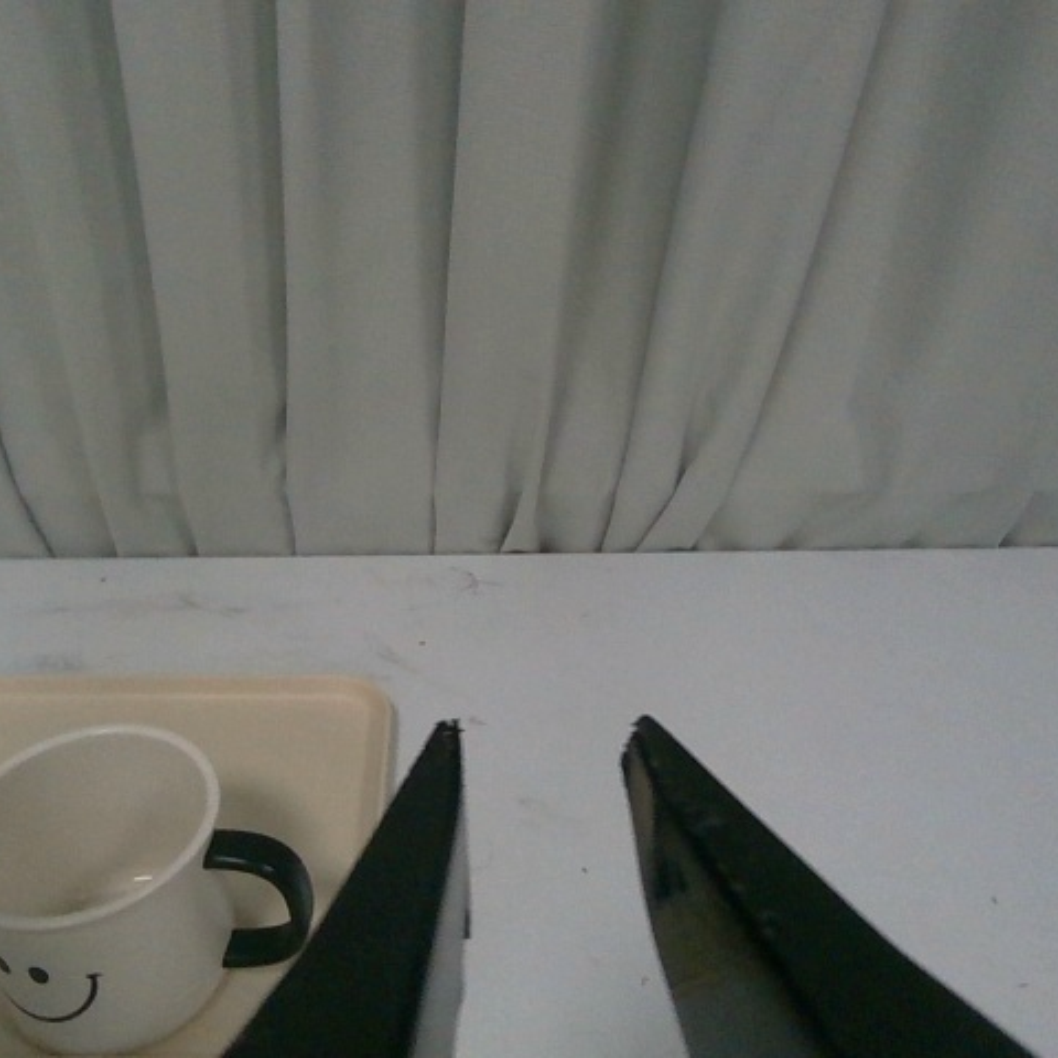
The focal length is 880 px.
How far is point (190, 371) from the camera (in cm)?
52.1
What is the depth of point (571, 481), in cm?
58.9
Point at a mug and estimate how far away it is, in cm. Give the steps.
Position in the image: (84, 854)
Endpoints: (33, 747), (199, 1006)
Span in pixels = sqrt((199 - 33)^2 + (1006 - 747)^2) = 308 px
Physical span: about 11.5 cm
Depth = focal length * physical span / span in pixels = 880 * 11.5 / 308 = 32.9 cm
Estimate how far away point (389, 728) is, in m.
0.466
